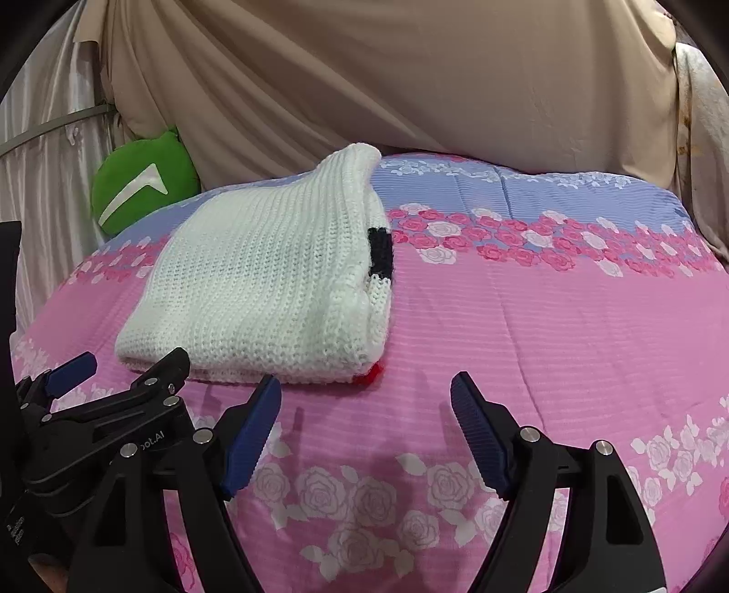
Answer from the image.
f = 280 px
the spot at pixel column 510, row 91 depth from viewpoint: 14 in
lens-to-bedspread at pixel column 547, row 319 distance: 7 in
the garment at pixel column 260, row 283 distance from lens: 7 in
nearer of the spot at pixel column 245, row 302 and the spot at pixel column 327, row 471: The spot at pixel column 327, row 471
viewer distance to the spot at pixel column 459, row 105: 16 in
